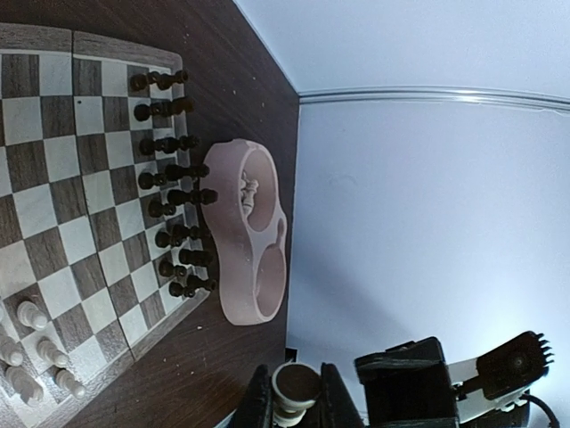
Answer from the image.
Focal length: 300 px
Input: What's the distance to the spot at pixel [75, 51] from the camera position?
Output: approximately 6.3 inches
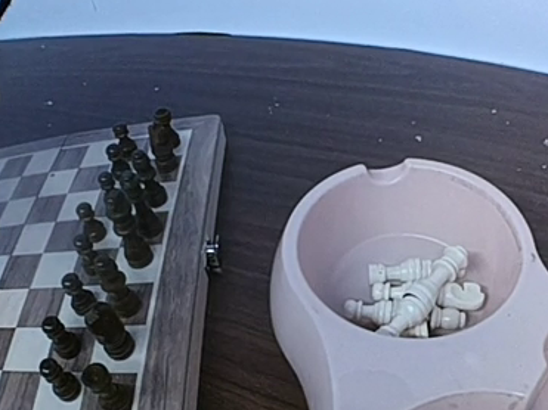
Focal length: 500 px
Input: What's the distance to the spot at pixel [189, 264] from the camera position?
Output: approximately 11.8 inches
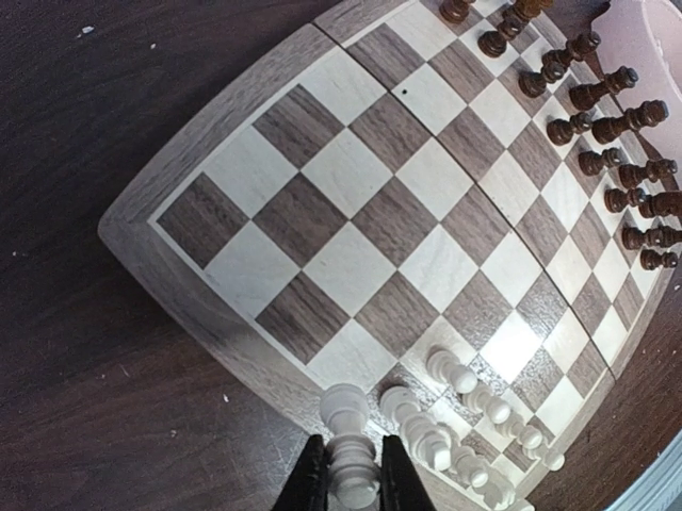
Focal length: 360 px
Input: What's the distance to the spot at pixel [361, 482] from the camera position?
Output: approximately 3.0 inches
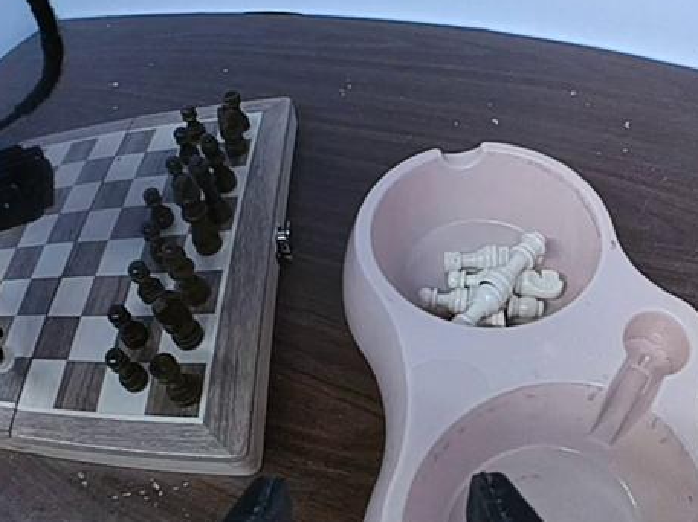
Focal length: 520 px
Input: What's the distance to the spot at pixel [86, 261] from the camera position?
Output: approximately 12.4 inches
